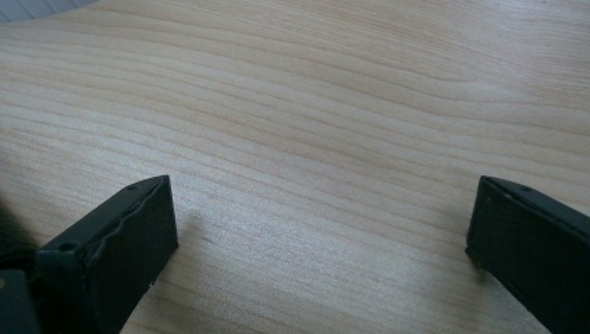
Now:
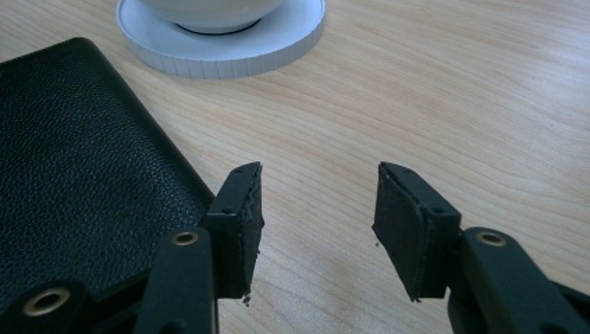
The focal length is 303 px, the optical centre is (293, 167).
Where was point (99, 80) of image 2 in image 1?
out of view
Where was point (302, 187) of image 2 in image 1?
[151, 154]
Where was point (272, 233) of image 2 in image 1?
hidden
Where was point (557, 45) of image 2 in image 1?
out of view
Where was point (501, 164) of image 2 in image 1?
[434, 69]
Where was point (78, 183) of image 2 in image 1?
out of view
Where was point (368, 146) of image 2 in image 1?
[248, 77]
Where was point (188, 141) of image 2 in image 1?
out of view
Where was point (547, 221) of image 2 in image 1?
[497, 136]
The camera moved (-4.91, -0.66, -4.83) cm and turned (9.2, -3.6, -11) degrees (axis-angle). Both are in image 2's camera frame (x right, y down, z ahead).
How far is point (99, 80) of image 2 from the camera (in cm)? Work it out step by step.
Same point in image 1: out of view, so can't triangulate
Depth ≈ 17.8 cm
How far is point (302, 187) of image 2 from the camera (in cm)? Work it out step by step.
Same point in image 1: (151, 154)
Lens distortion: small
With the camera's turn undone = (151, 154) rotated by (-9.2, 3.6, 11) degrees = (174, 178)
Shift in x = 174 - 302 = -128 px
Pixels from centre = 174 - 293 = -119 px
Depth = (focal length · move right - pixels from centre · move ahead) / shift = (303 · (-4.91) - (-119) · (-4.83)) / (-128) = (-1487.73 - 574.77) / (-128) = -2062.5 / (-128) = 16.1 cm
